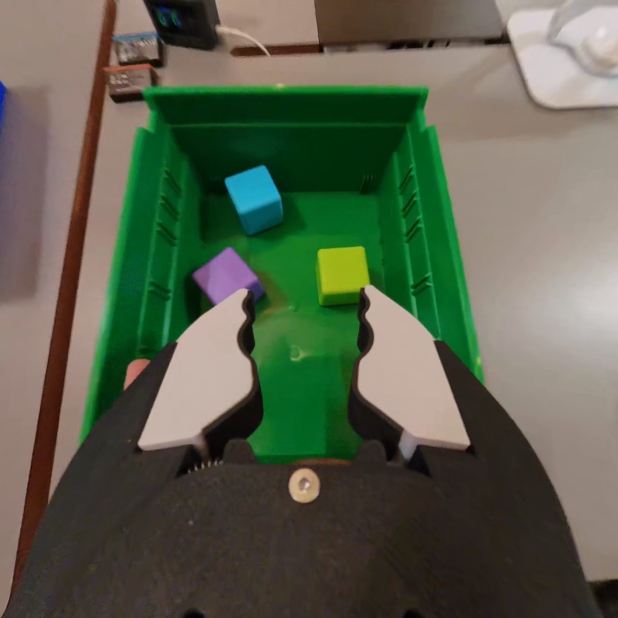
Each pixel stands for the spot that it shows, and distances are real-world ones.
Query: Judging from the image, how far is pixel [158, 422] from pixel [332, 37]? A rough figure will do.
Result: About 49 centimetres
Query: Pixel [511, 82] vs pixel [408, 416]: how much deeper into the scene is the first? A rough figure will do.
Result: About 26 centimetres
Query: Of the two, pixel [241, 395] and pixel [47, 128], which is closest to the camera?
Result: Pixel [241, 395]
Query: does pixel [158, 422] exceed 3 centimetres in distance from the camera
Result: Yes
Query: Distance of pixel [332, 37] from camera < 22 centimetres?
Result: No
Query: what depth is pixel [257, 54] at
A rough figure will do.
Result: About 34 centimetres
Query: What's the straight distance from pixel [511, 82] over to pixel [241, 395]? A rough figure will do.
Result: About 49 centimetres
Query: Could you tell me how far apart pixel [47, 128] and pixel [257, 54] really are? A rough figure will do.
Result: About 28 centimetres
